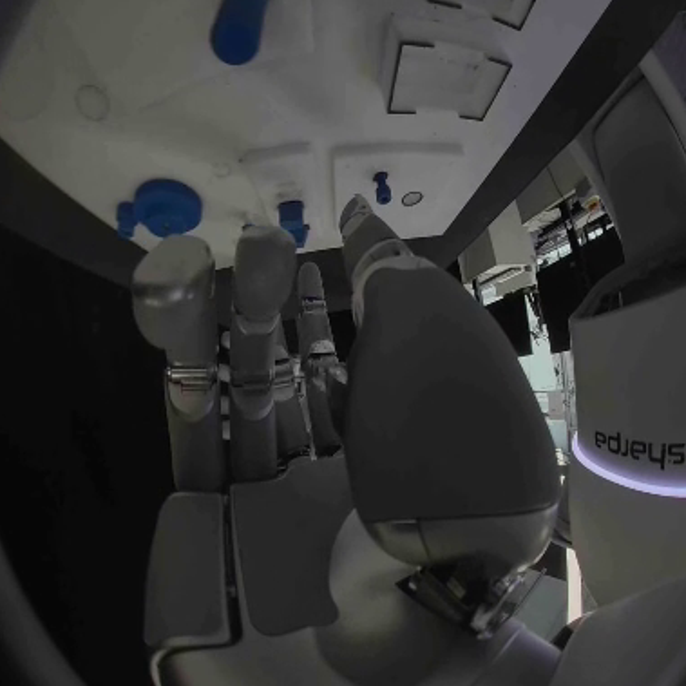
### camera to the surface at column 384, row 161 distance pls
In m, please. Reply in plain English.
From the lens, the surface at column 384, row 161 is about 0.16 m away.

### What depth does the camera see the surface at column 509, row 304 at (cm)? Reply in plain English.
From where the picture was taken, the surface at column 509, row 304 is about 133 cm away.

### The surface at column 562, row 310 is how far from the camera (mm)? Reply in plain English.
From the viewpoint of this photo, the surface at column 562, row 310 is 819 mm away.

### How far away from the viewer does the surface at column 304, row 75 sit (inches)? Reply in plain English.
From where the picture was taken, the surface at column 304, row 75 is about 4 in away.

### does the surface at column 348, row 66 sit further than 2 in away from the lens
yep

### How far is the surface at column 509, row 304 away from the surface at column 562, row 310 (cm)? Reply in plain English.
Taking depth into account, the surface at column 509, row 304 and the surface at column 562, row 310 are 52 cm apart.

